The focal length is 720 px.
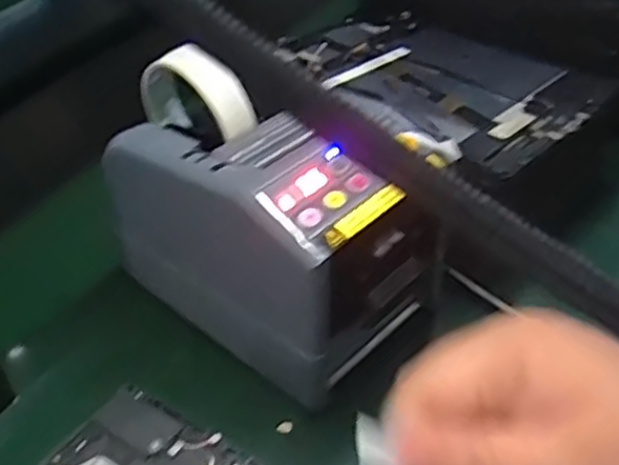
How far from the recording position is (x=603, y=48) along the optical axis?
558mm

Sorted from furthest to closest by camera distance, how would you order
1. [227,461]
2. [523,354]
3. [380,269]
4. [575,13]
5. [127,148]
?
[575,13]
[127,148]
[380,269]
[227,461]
[523,354]

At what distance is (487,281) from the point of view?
17.39 inches

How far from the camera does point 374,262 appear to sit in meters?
0.36

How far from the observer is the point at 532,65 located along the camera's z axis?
1.724ft

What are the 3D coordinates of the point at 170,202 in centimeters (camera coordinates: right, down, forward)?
(-7.4, -1.6, 38.4)

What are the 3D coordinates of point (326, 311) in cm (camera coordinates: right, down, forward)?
(0.8, 3.7, 34.5)

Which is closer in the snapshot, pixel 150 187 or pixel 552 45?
pixel 150 187

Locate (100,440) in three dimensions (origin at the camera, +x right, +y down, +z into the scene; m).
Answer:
(-0.086, 0.086, 0.300)

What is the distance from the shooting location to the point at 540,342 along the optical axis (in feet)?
0.72

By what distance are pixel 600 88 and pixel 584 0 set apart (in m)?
0.09

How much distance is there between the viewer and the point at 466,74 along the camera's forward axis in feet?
1.74

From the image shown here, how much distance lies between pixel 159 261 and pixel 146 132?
79 millimetres

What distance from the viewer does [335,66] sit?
54.8cm

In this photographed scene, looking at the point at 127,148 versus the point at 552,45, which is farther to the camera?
the point at 552,45

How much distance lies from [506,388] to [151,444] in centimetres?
15.2

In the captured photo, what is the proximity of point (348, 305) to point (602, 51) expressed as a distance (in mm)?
340

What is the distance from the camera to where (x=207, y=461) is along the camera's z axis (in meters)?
0.29

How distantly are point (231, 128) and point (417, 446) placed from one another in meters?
0.23

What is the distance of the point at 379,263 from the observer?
0.36 meters

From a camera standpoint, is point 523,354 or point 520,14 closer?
point 523,354

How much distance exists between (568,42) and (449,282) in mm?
247

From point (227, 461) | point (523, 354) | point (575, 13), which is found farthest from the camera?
point (575, 13)
